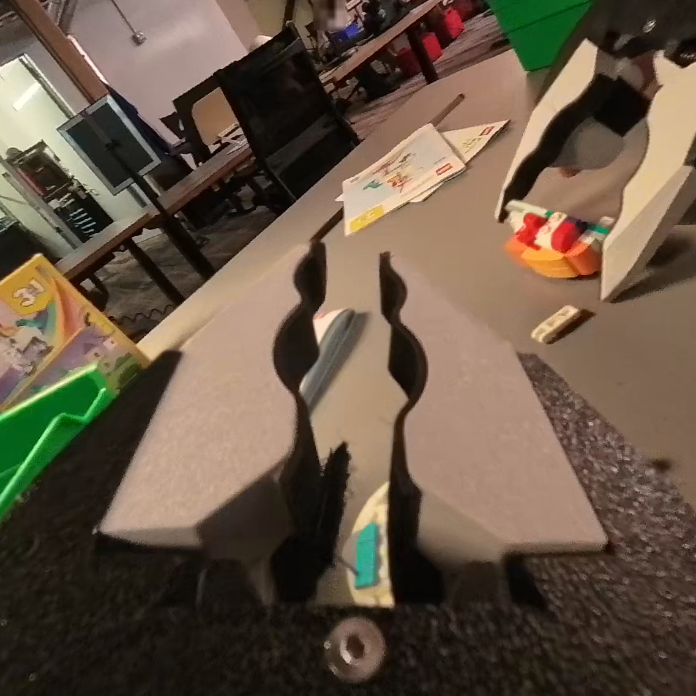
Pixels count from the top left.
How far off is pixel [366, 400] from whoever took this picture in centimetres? 27.1
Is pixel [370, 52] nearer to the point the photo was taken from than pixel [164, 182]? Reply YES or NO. YES
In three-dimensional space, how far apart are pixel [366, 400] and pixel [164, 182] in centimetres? 515.2
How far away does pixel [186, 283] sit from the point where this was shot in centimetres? 371.0
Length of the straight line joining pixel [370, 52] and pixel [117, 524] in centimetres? 317.6
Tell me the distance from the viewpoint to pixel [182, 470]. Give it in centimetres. 7.4
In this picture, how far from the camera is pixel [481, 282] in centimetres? 29.4
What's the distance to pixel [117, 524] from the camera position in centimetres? 6.7
